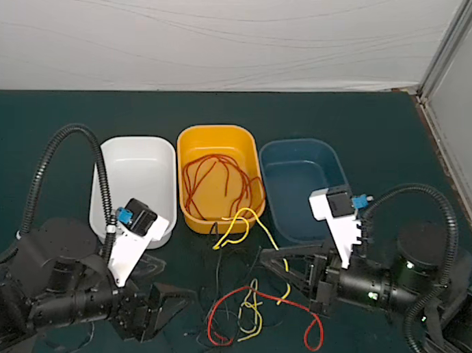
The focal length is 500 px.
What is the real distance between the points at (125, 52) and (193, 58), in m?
0.160
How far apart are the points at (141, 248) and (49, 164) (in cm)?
15.9
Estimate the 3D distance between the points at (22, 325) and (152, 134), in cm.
62.2
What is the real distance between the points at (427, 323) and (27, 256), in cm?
43.8
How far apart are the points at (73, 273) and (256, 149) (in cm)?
62.4
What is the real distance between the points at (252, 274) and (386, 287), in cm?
38.7
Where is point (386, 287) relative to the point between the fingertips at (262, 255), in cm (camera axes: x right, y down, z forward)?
12.7, 1.7, -8.5
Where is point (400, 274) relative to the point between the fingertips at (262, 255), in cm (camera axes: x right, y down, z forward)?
12.6, -0.9, -12.4
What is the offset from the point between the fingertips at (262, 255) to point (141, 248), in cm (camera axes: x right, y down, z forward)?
-15.3, -3.2, -9.8
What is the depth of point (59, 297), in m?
0.499
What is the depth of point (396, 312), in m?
0.570
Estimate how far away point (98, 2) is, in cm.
107.7
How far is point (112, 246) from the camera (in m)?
0.544
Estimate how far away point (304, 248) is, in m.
0.634
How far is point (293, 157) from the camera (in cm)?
108.5
